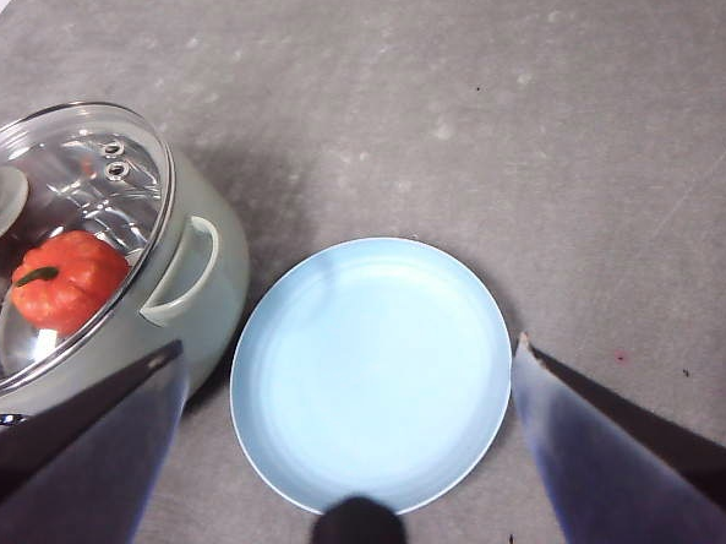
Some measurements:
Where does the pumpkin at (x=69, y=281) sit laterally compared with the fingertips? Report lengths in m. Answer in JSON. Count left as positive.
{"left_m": 0.196}
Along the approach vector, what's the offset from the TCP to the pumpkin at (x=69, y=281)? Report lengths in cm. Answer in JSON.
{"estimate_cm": 23.9}
